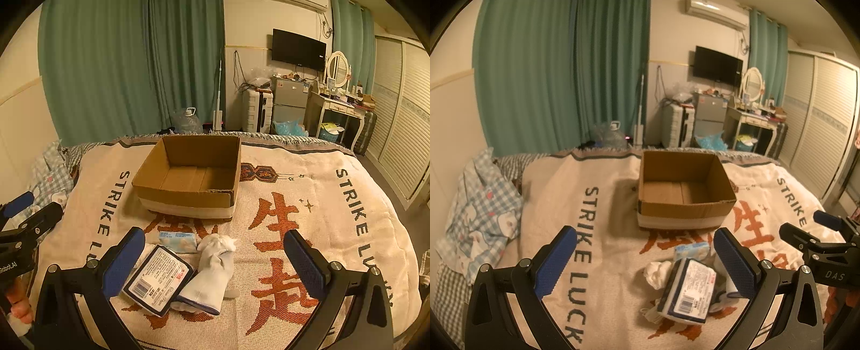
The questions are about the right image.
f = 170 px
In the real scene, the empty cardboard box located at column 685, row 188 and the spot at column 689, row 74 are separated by 190.2 centimetres, point to point.
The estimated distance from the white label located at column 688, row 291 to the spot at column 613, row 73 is 219.6 centimetres.
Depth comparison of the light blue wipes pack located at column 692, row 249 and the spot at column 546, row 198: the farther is the spot at column 546, row 198.
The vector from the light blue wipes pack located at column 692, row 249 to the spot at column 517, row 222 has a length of 44.0 centimetres.
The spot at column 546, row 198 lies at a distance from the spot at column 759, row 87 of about 272.8 centimetres.
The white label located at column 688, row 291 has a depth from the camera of 22.4 centimetres.
